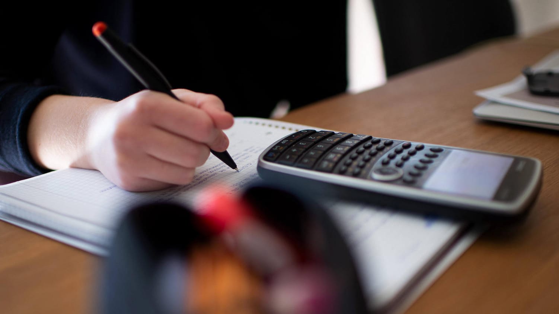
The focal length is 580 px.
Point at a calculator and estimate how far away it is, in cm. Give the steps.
Pixel: (405, 174)
Edge pixels: (259, 156), (539, 190)
Apparent span = √((539 − 259)² + (190 − 156)²) = 282 px
Physical span ≈ 17.0 cm
Distance from the camera = focal length × physical span / apparent span = 580 × 17.0 / 282 = 35.0 cm
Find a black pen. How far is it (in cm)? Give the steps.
Pixel: (143, 71)
Edge pixels: (96, 23), (238, 171)
Apparent span = √((238 − 96)² + (171 − 23)²) = 205 px
Physical span ≈ 13.0 cm
Distance from the camera = focal length × physical span / apparent span = 580 × 13.0 / 205 = 36.8 cm
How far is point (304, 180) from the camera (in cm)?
36.6
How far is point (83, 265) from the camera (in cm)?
32.4
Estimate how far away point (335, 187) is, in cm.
35.3
